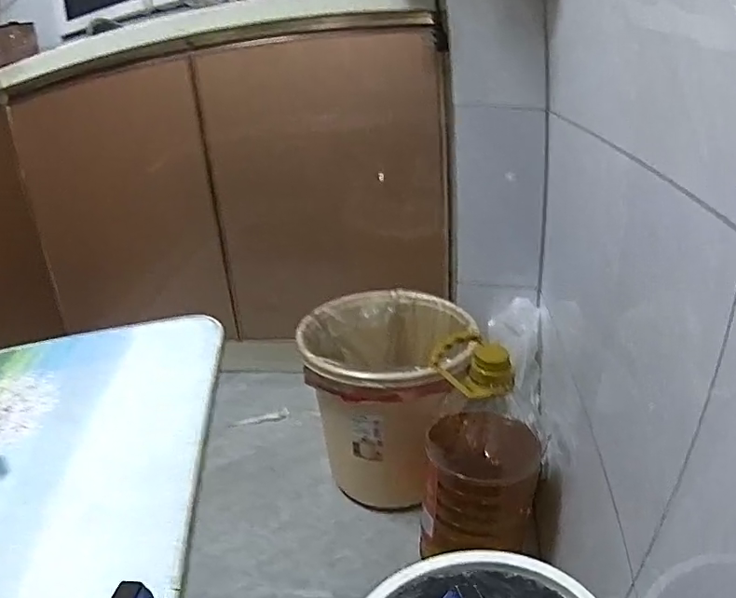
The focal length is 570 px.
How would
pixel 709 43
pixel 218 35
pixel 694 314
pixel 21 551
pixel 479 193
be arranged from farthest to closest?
1. pixel 218 35
2. pixel 479 193
3. pixel 694 314
4. pixel 709 43
5. pixel 21 551

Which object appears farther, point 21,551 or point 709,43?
point 709,43

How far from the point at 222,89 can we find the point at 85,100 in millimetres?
294

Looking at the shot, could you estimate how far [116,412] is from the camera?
0.387m

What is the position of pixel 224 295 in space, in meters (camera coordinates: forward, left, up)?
(1.205, 0.303, 0.012)

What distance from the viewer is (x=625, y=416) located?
494mm

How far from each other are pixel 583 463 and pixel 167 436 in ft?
1.557

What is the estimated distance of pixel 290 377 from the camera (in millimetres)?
1268

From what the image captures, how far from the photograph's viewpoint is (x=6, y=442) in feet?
1.184

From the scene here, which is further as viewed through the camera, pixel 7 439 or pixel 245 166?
pixel 245 166

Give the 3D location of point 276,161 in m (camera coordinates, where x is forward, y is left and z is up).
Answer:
(1.074, 0.166, 0.267)

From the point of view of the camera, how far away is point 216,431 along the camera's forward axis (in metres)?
1.099

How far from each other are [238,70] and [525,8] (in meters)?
0.521

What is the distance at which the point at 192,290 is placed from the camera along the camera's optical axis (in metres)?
1.204

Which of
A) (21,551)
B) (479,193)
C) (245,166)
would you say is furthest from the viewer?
(245,166)

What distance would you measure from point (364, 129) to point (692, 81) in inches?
29.44

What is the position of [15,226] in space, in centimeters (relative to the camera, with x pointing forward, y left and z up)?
(108.8, 74.9, 20.0)

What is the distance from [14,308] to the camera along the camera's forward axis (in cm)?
108.0

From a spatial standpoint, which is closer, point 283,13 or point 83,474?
point 83,474

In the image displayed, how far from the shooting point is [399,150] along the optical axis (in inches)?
41.15

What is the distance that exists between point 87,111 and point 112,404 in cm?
88.8

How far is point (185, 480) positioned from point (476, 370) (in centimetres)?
40.5

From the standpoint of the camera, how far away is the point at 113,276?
1.203m
